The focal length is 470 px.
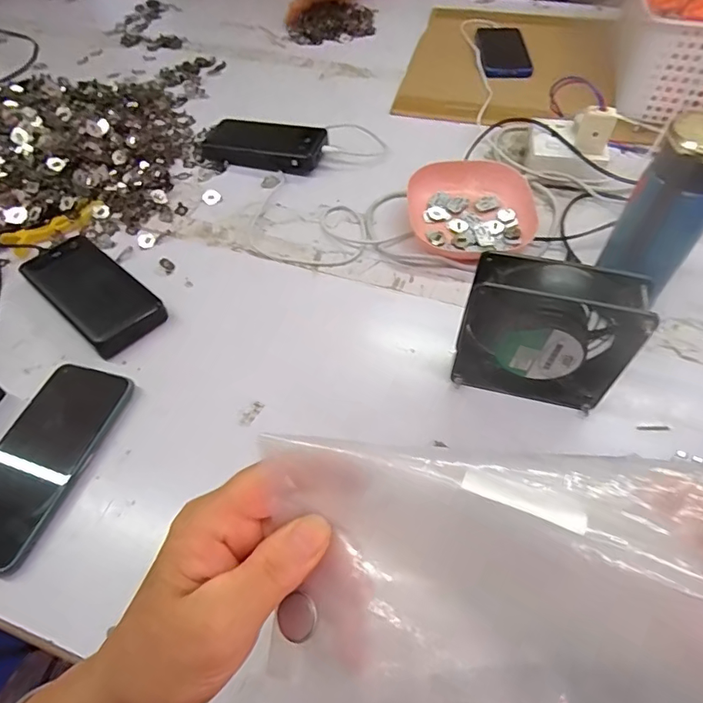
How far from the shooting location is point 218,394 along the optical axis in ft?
1.345

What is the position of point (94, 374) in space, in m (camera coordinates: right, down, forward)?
(-0.231, 0.021, 0.427)

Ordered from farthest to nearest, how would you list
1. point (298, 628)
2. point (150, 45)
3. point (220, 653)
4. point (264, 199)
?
point (150, 45), point (264, 199), point (298, 628), point (220, 653)

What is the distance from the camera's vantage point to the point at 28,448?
392mm

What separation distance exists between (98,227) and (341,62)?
51.4 centimetres

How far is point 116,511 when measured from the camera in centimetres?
35.9

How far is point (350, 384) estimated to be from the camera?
421 millimetres

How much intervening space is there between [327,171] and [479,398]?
367mm

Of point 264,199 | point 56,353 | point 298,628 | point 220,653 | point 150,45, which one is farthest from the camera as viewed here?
point 150,45

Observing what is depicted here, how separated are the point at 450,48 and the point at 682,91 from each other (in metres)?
0.372

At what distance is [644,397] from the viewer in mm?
404

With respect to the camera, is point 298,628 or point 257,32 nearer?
point 298,628

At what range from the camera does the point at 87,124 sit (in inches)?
24.98

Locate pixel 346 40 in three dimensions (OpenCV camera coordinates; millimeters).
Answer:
(-9, -566, 863)

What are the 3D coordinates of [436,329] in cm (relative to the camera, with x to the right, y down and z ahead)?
(8.1, -2.1, 45.4)

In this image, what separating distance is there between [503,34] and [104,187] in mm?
713

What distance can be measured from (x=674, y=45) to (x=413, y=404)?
0.570m

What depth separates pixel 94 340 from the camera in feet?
1.377

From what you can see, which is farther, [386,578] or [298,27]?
[298,27]

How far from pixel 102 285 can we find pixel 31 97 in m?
0.403

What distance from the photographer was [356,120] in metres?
0.693

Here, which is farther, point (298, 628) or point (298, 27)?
point (298, 27)

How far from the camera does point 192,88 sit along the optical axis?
2.526ft
